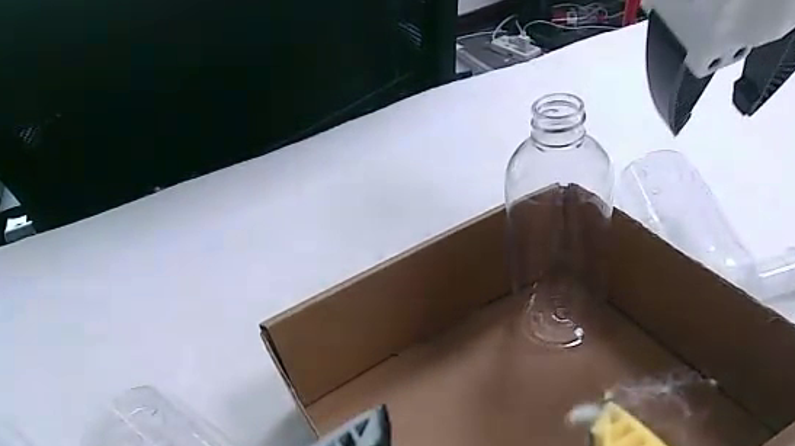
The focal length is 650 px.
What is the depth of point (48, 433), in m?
0.310
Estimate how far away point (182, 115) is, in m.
0.571
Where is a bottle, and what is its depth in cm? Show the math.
Location: (560, 179)
Edge pixels: (507, 220), (609, 220)
Apparent size = 609 − 507 = 102 px
Actual size ≈ 4.2 cm
Depth = focal length × actual size / apparent size = 650 × 4.2 / 102 = 26.8 cm
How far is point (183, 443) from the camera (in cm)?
29.4
